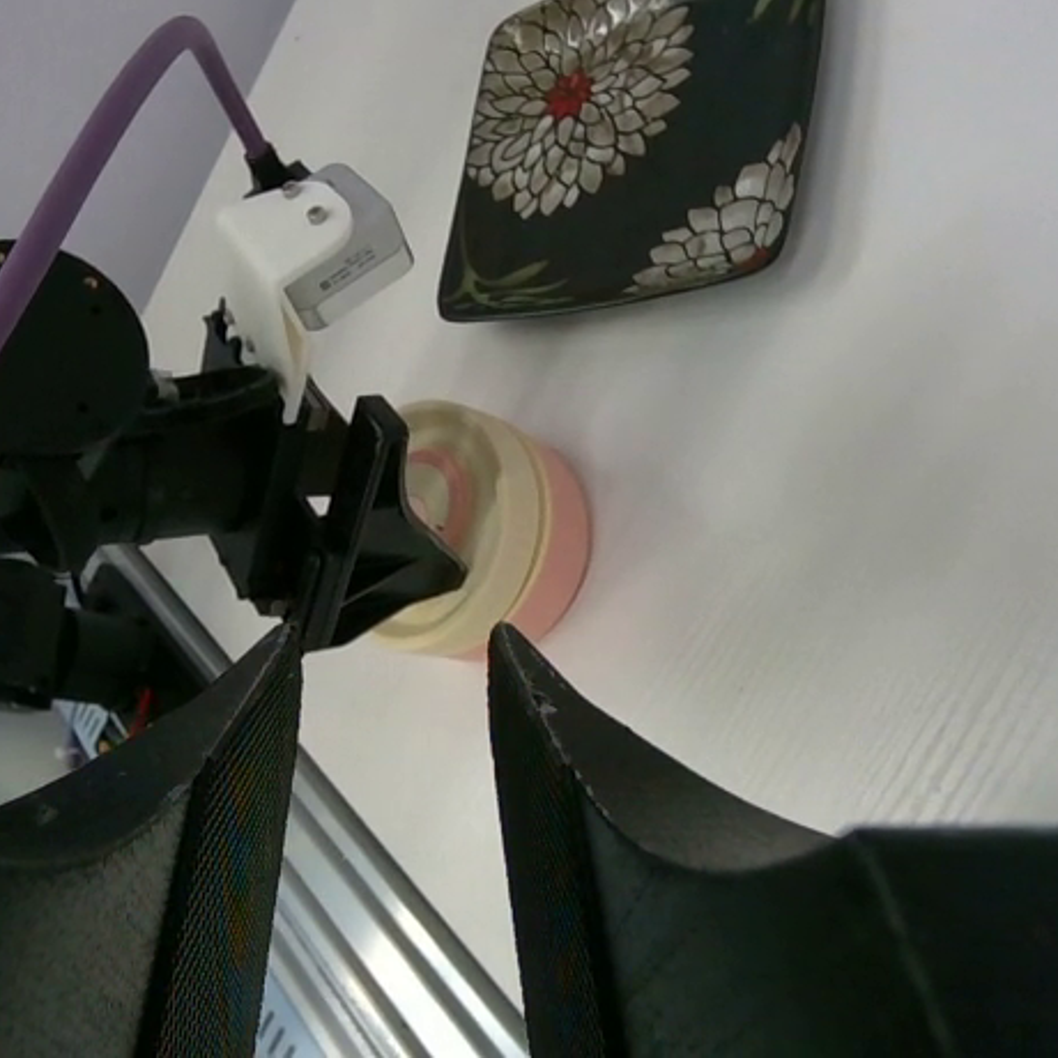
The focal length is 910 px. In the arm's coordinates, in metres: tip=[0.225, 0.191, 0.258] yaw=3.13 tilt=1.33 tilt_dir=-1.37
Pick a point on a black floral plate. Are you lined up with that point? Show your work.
Black floral plate: pixel (645, 97)
Going straight down, the gripper lands at: (841, 762)
Gap right in the image: about -0.035 m
Gap up in the image: about 0.326 m
Image right, in the arm's axes = (cos(yaw), sin(yaw)) = (cos(3.13), sin(3.13)) = (-1.000, 0.012)
Image up, in the arm's axes = (-sin(yaw), cos(yaw)) = (-0.012, -1.000)
Move = gap right * image right + gap up * image up = -0.035 * (-1.000, 0.012) + 0.326 * (-0.012, -1.000) = (0.031, -0.326) m
New position = tip + move = (0.225, 0.191) + (0.031, -0.326) = (0.256, -0.135) m
Length of the move = sqrt(0.031^2 + (-0.326)^2) = 0.327 m
Lined up (within 0.02 m)? 0.327 >= 0.02, so no
